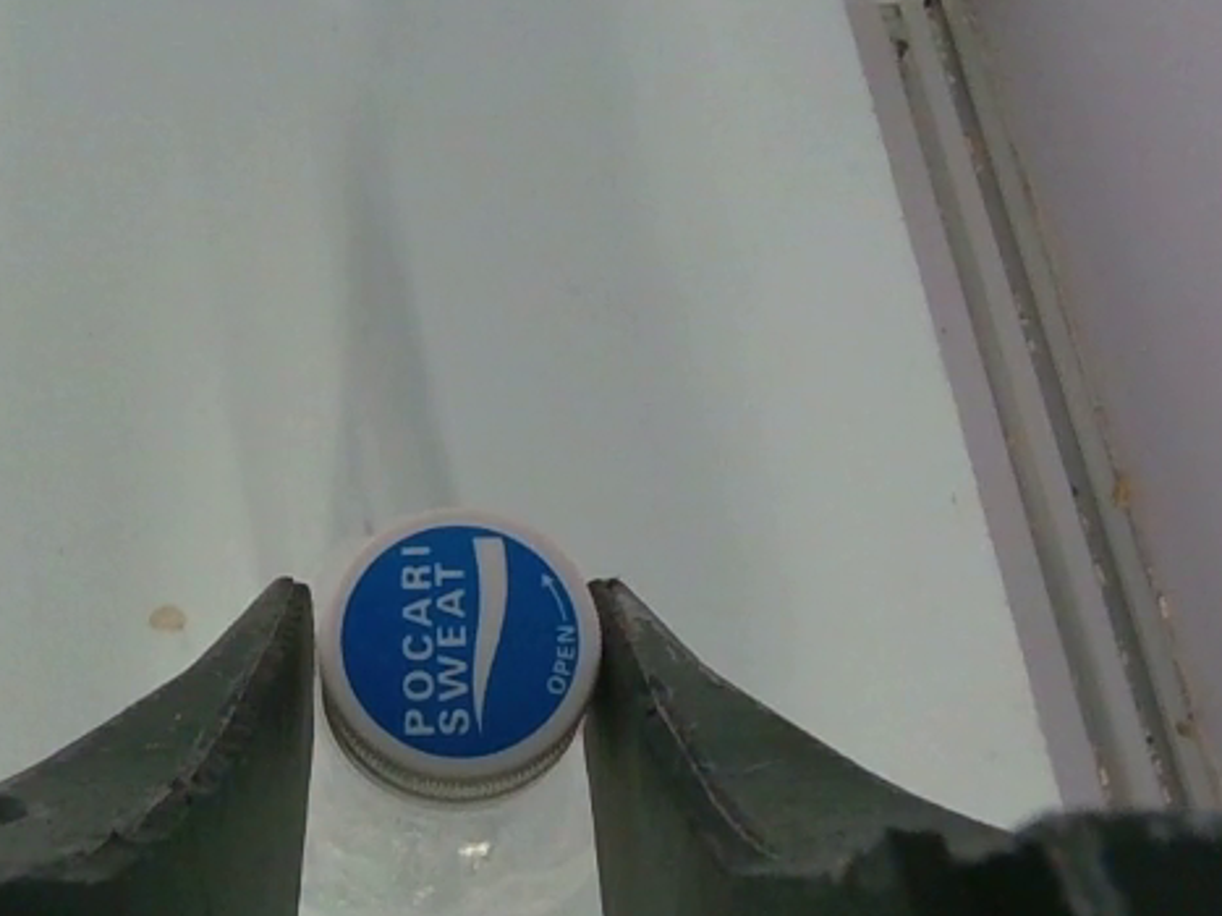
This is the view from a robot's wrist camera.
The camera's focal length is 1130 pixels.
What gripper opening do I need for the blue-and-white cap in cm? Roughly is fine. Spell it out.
Three centimetres
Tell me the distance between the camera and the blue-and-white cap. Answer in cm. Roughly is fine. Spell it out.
Twelve centimetres
